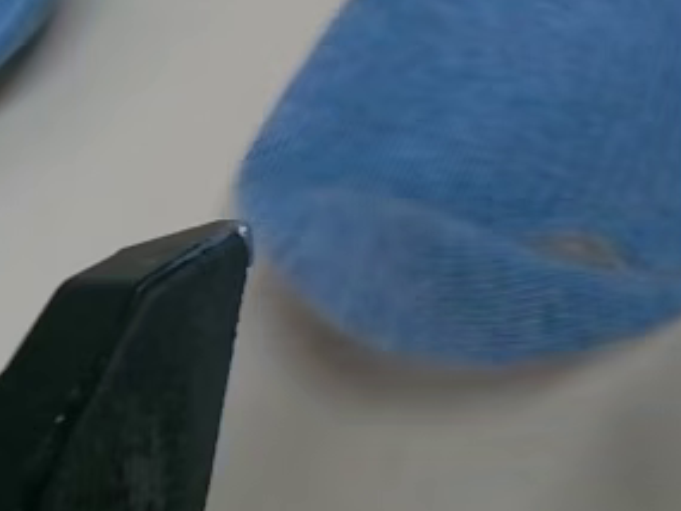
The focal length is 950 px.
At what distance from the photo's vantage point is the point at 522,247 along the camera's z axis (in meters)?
0.14

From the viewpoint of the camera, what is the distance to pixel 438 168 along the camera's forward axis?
15.0 centimetres

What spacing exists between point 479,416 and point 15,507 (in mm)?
90

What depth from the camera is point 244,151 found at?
6.42 inches

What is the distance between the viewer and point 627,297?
14.2 cm

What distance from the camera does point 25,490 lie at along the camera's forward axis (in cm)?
6.3

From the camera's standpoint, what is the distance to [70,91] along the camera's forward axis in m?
0.17

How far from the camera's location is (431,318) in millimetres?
139

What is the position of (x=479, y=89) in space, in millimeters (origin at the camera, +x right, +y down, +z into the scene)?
(24, -29, 160)

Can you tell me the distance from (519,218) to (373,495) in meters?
0.04

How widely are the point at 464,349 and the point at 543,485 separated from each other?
23mm

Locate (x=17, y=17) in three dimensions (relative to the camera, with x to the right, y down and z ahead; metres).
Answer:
(-0.055, -0.041, 0.169)

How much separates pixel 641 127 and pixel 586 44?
0.02 meters

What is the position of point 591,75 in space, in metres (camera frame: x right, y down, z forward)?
(0.044, -0.031, 0.159)

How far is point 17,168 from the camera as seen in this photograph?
164 mm

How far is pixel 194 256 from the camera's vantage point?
3.53 inches
